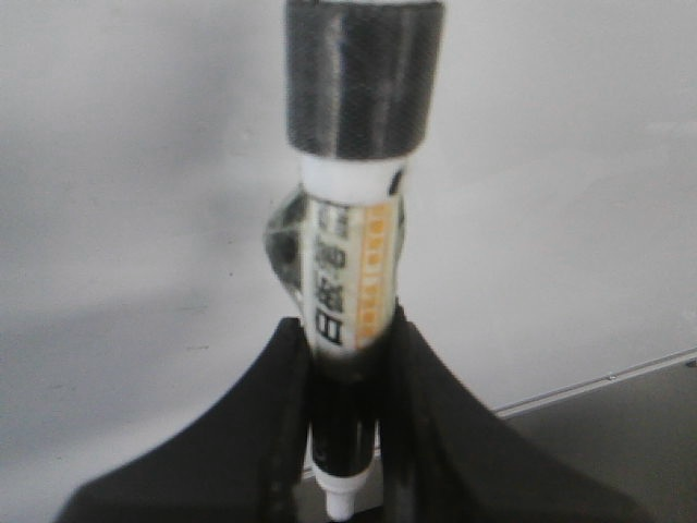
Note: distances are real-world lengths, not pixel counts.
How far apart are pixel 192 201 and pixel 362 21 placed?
8.4 cm

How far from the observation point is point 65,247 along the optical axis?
0.141 metres

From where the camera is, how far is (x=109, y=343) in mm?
175

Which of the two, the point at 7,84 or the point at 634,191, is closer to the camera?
the point at 7,84

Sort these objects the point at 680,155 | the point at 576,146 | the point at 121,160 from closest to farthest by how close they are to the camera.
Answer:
the point at 121,160, the point at 576,146, the point at 680,155

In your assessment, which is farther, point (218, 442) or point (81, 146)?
point (81, 146)

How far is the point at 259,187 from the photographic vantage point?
147mm

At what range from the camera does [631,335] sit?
0.324 meters

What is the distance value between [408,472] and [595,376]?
32.1cm

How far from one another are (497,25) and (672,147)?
10.4 centimetres

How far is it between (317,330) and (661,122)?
0.490ft

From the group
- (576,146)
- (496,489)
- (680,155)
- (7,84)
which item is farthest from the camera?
(680,155)

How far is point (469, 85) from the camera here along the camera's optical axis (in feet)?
0.478

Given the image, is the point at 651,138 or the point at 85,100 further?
the point at 651,138

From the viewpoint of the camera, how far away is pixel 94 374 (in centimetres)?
18.4

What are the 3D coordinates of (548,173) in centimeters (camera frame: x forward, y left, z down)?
(18.4, -6.8, -2.2)

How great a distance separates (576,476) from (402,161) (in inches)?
1.98

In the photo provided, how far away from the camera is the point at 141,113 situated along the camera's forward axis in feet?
0.397

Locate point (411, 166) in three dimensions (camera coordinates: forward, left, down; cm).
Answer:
(16.1, -1.9, -2.1)

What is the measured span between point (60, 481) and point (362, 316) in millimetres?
207

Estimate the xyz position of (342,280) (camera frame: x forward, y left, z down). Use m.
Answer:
(0.094, 0.001, 0.008)

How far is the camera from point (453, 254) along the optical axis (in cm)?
20.2

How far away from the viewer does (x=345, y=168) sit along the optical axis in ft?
0.274
